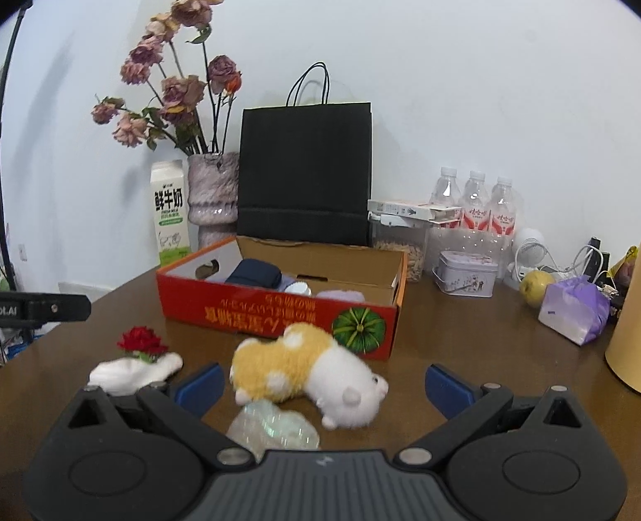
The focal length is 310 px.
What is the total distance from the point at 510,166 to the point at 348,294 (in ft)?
1.550

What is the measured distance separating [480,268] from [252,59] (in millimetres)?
661

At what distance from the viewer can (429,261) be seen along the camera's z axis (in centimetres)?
59.1

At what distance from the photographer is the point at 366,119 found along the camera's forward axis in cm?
48.2

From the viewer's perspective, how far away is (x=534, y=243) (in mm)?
511

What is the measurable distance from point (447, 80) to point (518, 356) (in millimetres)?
544

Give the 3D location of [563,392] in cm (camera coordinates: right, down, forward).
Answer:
(7.5, 3.8, 6.6)

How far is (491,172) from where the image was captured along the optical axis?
56.4cm

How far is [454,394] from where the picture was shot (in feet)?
0.311

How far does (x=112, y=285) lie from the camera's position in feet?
2.901

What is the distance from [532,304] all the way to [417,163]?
35.8 cm

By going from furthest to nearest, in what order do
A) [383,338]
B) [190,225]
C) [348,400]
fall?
[190,225], [383,338], [348,400]

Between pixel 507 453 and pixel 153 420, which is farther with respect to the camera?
pixel 153 420

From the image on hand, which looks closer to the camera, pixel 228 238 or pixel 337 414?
pixel 337 414

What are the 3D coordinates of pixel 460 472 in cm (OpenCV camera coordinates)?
(2.7, 4.0, 4.4)

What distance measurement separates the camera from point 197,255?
0.481m

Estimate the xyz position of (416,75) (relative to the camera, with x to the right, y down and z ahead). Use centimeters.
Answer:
(19.6, -39.5, 54.3)

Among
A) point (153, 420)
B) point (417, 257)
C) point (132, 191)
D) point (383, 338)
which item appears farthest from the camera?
point (132, 191)

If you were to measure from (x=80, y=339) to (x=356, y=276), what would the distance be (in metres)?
0.469

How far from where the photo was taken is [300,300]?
13.02 inches

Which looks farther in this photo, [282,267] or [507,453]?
[282,267]

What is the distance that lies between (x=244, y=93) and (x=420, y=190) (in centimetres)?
45.3

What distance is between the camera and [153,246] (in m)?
0.796
